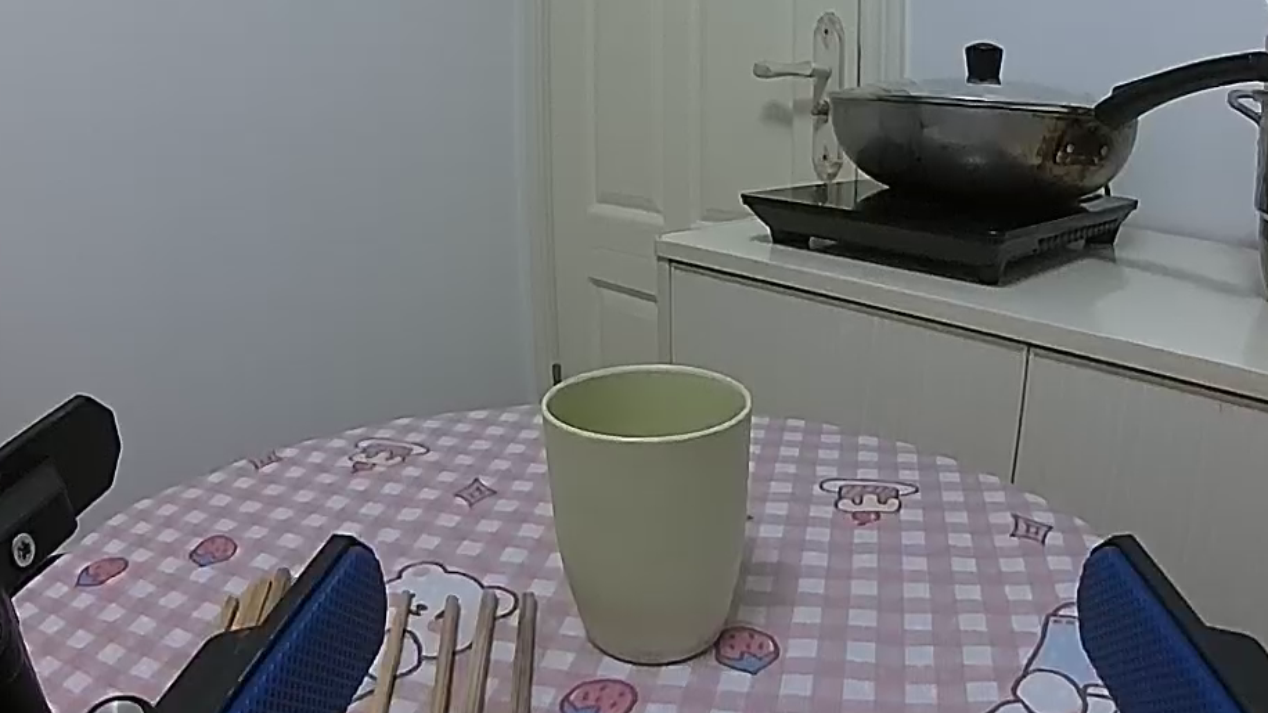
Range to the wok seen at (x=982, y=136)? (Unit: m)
~0.704 metres
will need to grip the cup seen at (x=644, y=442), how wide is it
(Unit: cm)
~7.1 centimetres
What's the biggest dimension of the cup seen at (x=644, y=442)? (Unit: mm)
~120 millimetres
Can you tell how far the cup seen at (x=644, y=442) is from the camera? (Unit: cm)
~28.0 centimetres
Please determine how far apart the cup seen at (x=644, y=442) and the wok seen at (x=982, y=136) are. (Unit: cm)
~52.6 centimetres
